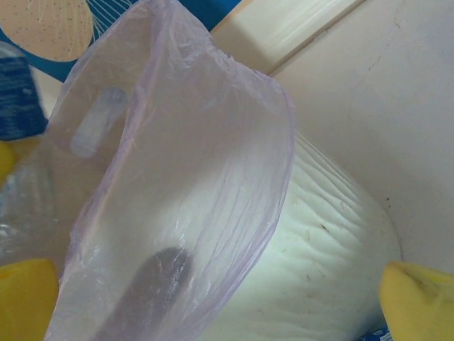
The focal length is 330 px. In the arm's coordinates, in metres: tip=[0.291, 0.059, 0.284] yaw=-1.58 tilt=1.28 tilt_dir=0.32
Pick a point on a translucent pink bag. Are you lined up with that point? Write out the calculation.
Translucent pink bag: pixel (199, 167)
Where the gripper would land, going straight down: right of the picture
Gap right in the picture ≈ -0.016 m
Gap up in the picture ≈ 0.050 m
Picture right, in the arm's axes = (cos(yaw), sin(yaw)) = (cos(-1.58), sin(-1.58)) = (-0.009, -1.000)
Picture up, in the arm's axes = (-sin(yaw), cos(yaw)) = (1.000, -0.009)
Move = gap right * picture right + gap up * picture up = -0.016 * (-0.009, -1.000) + 0.050 * (1.000, -0.009) = (0.050, 0.016) m
New position = tip + move = (0.291, 0.059) + (0.050, 0.016) = (0.341, 0.075) m
Distance to move = sqrt(0.050^2 + 0.016^2) = 0.052 m
Lined up (within 0.02 m)? 0.052 >= 0.02, so no
